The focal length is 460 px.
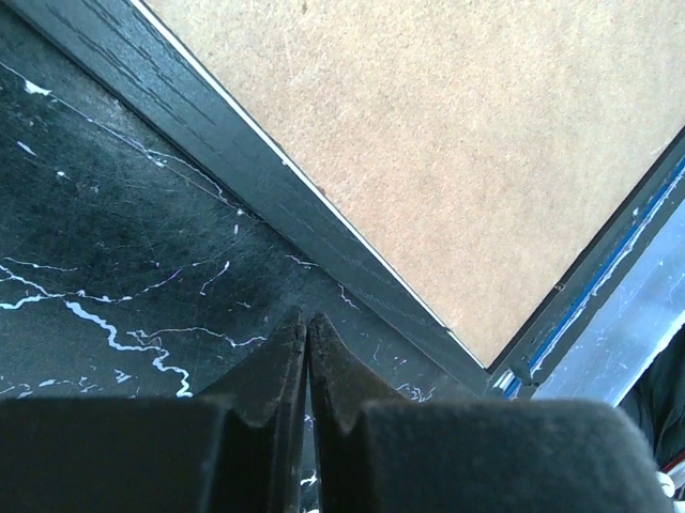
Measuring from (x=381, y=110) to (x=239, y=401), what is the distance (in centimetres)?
9.4

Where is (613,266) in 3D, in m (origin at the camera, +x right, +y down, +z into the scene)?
(0.210, 0.008, 0.370)

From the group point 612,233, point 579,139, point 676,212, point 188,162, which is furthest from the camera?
point 676,212

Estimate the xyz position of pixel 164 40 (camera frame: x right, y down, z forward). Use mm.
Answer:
(-36, -44, 91)

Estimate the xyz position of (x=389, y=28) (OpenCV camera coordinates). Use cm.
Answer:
(1.2, -6.0, 12.3)

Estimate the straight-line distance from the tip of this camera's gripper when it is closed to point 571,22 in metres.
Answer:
0.143

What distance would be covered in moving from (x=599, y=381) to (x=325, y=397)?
0.595 m

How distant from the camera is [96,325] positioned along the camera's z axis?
0.398ft

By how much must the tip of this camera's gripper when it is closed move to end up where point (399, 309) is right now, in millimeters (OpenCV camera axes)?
(35, 3, 44)

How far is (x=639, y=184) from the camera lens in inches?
12.18

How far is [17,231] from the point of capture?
98mm

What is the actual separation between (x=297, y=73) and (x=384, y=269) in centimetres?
8.4

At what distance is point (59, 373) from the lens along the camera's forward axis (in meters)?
0.120

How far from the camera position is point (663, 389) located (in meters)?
0.902

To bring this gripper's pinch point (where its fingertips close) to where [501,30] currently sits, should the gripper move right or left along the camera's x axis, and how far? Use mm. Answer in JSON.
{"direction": "right", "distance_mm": 62}

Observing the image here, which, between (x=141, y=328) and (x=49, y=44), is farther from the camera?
(x=141, y=328)

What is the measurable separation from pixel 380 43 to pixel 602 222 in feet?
0.729

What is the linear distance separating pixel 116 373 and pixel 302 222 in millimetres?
72

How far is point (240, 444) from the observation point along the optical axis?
0.135 feet

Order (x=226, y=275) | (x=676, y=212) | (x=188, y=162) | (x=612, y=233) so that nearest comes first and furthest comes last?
(x=188, y=162) → (x=226, y=275) → (x=612, y=233) → (x=676, y=212)

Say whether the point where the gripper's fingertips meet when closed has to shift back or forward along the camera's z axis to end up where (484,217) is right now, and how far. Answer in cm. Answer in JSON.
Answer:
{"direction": "forward", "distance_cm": 5.0}

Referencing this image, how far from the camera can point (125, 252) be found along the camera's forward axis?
117 mm

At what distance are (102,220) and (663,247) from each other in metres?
0.487

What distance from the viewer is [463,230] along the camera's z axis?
0.194m

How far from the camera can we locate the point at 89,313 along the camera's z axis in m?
0.118

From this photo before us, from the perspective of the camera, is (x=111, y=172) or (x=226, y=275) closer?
(x=111, y=172)

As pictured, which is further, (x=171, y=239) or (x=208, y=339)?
(x=208, y=339)
